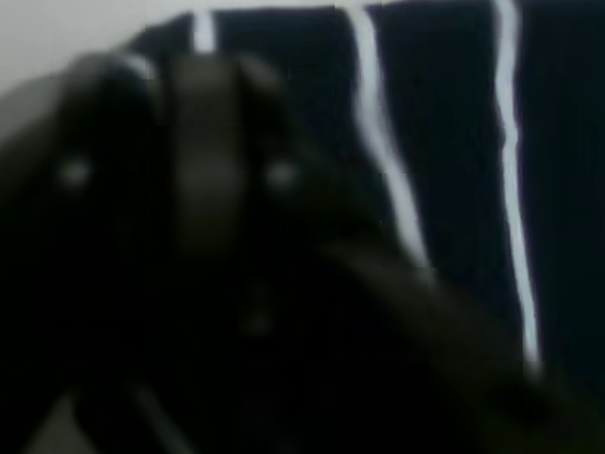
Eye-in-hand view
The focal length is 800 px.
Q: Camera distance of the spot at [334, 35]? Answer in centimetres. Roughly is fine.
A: 12 centimetres or so.
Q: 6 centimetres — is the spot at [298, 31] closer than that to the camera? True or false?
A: false
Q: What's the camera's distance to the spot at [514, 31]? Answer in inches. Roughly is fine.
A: 5 inches, roughly.
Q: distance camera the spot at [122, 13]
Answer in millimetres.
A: Looks like 104 millimetres.
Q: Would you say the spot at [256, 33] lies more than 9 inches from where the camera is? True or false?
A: false
